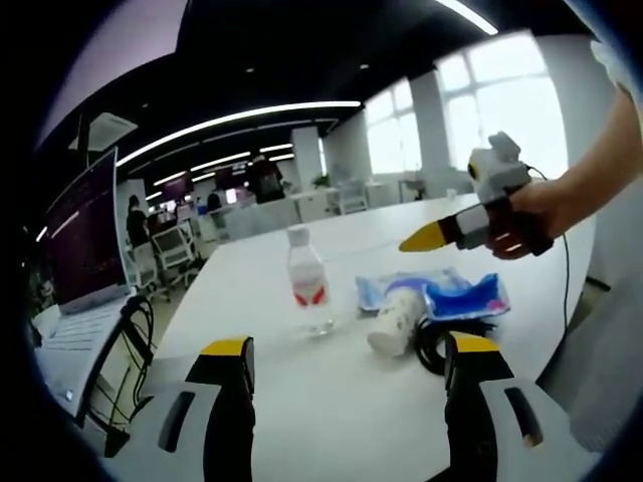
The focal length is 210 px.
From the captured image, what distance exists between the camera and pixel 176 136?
107.69 inches

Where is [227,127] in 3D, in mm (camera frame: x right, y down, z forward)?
(-2735, -2844, 3887)

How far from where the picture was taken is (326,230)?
98.0cm

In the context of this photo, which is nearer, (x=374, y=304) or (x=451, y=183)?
(x=374, y=304)

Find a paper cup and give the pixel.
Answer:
[395,321]

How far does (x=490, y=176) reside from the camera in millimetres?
186

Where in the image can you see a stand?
(75, 331)

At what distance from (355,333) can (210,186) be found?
6214mm

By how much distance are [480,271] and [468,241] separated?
304mm

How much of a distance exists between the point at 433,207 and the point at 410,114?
284.4 cm

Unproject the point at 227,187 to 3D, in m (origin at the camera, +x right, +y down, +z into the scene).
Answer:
(-1.907, -0.994, 3.034)

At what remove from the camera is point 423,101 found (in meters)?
2.581

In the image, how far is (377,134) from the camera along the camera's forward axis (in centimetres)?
404.8

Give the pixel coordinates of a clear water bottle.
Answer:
[305,286]

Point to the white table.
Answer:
(332, 401)

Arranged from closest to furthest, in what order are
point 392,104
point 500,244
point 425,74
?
point 500,244
point 425,74
point 392,104

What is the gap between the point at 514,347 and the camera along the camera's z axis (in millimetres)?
207

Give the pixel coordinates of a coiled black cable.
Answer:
[440, 343]

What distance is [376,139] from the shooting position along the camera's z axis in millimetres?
4145

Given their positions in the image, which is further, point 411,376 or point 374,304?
point 374,304

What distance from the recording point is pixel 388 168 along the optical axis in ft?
13.397

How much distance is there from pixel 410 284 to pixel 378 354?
0.602ft
